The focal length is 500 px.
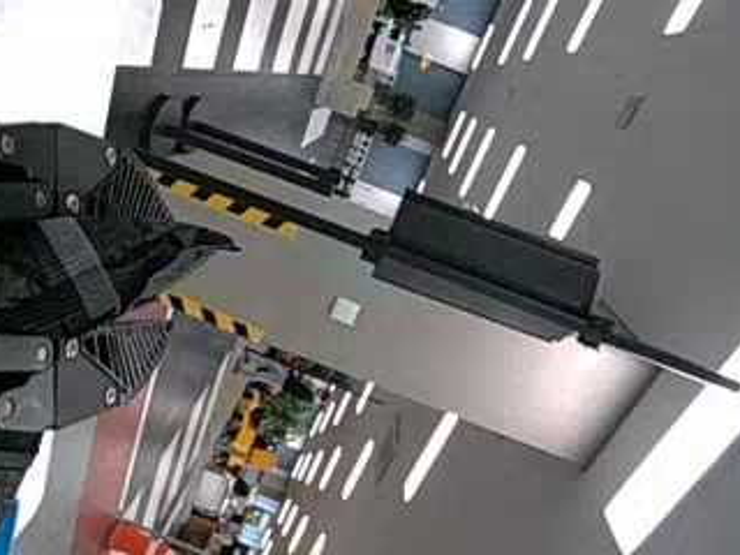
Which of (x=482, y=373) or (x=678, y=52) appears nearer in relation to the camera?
(x=482, y=373)

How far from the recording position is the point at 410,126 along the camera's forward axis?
12.807 meters

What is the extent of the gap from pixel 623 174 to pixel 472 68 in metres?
9.770

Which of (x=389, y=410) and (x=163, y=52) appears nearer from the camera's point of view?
(x=163, y=52)

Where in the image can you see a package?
(1, 278)

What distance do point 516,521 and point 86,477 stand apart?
2786 millimetres

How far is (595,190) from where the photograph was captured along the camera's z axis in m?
3.951

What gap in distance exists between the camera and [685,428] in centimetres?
225.3

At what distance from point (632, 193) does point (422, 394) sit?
2.036 metres

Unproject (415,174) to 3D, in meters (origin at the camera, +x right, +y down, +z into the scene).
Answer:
(1.144, -2.698, 13.218)

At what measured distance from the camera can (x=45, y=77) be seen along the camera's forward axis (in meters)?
0.409

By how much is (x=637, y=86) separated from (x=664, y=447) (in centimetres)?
281.5

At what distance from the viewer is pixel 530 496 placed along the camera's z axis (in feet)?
10.566

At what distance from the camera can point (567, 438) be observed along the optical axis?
8.793ft

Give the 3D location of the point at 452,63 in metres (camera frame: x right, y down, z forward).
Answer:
(1.970, -5.225, 12.328)

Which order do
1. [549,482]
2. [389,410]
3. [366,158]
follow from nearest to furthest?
[549,482] < [389,410] < [366,158]

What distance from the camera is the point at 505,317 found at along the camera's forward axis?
178.4 centimetres

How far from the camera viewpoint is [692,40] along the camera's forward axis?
11.191ft
